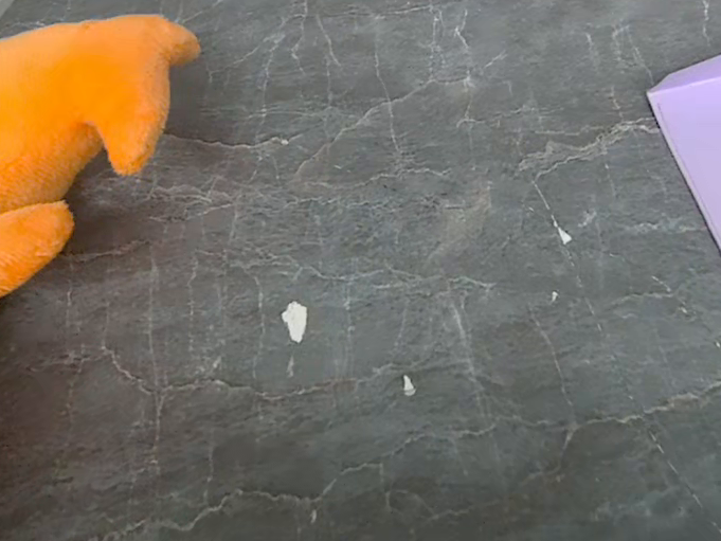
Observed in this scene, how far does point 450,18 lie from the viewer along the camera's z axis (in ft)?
0.750

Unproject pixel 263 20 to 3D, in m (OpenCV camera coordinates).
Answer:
(-0.033, -0.082, 0.247)

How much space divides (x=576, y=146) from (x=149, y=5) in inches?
6.51

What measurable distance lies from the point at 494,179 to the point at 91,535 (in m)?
0.123

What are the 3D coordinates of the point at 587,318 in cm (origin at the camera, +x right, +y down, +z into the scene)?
(5.5, 1.0, 16.7)

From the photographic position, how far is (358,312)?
182 millimetres

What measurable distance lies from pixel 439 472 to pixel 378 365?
28 mm

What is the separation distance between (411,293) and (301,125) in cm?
6.7

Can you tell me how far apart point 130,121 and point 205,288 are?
4.4 cm

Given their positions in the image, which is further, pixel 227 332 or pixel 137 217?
pixel 137 217

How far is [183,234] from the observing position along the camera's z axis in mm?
207

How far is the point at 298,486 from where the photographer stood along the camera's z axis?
6.48 inches

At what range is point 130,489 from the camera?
0.173 meters

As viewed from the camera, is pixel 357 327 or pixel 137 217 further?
pixel 137 217

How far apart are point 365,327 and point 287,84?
0.289 feet

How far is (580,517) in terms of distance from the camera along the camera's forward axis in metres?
0.147

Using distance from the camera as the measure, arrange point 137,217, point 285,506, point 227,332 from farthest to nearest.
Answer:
point 137,217 → point 227,332 → point 285,506

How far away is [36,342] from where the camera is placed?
0.198m

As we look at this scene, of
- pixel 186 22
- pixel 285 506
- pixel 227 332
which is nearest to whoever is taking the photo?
pixel 285 506

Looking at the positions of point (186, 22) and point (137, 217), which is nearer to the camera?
point (137, 217)

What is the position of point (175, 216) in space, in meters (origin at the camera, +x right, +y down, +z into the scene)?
(-0.051, -0.016, 0.210)

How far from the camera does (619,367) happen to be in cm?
16.0

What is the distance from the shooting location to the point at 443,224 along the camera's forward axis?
190mm
